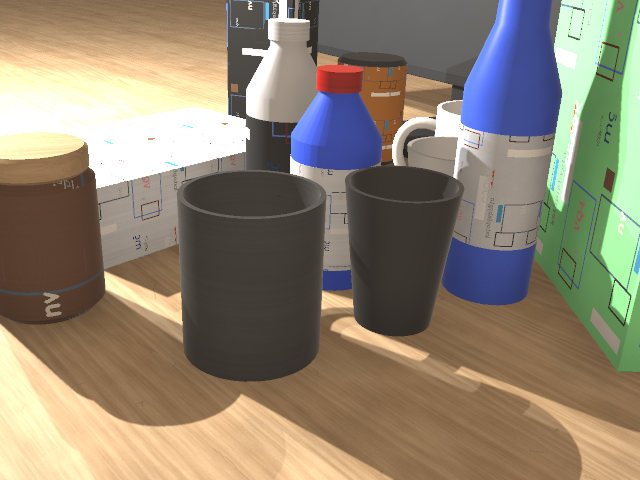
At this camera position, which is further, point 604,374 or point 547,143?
point 547,143

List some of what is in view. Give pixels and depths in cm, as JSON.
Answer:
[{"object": "jar", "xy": [48, 229], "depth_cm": 39.3}, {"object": "mug", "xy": [251, 272], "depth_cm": 34.8}]

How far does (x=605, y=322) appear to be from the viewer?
412mm

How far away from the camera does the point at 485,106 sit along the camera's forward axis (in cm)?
42.2

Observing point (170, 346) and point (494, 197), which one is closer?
point (170, 346)

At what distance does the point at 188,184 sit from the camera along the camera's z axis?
38.0 centimetres

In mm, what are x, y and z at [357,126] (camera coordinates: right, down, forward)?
(24, -72, 441)

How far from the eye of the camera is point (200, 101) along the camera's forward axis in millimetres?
1016

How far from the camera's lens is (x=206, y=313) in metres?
0.363

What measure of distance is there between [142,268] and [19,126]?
0.451 meters

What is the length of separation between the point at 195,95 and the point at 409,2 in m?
0.370

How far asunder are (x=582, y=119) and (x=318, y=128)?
17.2 cm

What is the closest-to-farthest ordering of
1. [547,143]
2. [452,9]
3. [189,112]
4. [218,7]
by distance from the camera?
[547,143], [189,112], [452,9], [218,7]

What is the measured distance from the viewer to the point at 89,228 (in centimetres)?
41.4

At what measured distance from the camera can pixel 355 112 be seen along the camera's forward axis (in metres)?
0.443

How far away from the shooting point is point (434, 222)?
1.271 ft

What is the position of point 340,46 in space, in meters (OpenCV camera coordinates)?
(0.028, -0.269, 0.969)
